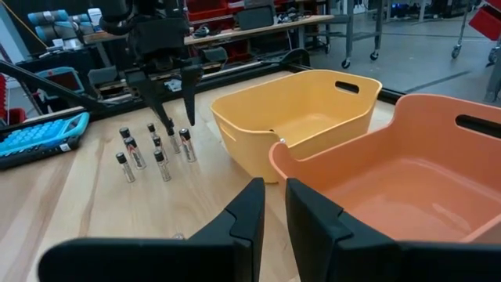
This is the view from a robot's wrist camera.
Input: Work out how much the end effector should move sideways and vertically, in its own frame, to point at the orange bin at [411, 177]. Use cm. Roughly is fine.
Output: To center the orange bin at [411, 177] on the tool axis, the gripper moves 16 cm right and 8 cm down.
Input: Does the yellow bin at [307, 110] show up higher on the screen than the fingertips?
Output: Yes.
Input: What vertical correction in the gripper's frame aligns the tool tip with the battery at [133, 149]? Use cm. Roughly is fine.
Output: The up/down offset of the battery at [133, 149] from the tool axis, in the end effector's frame, is 8 cm down.
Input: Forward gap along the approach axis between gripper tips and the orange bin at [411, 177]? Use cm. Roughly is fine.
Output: I'd say 14 cm.
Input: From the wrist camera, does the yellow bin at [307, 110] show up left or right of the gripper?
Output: That's right.
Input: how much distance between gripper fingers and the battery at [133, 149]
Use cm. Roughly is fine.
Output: The battery at [133, 149] is 31 cm away.
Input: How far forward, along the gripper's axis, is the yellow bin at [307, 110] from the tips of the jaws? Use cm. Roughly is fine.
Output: About 32 cm.
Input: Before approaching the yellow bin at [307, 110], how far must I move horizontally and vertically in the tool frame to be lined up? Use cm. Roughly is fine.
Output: Move the gripper 8 cm right and 4 cm down.
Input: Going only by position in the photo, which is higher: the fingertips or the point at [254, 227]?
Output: In the photo, the fingertips appear higher than the point at [254, 227].
